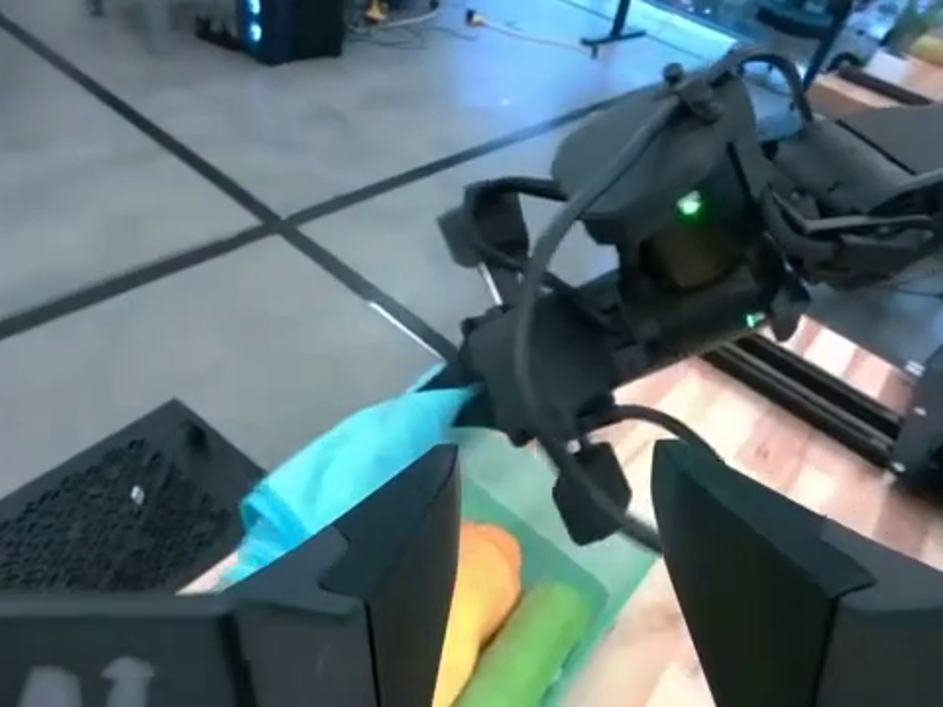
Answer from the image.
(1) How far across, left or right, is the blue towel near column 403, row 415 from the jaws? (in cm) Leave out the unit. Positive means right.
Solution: -6.1
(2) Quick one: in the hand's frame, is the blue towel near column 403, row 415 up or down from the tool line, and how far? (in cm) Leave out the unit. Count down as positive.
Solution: 9.1
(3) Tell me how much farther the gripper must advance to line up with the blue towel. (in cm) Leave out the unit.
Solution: 21.9
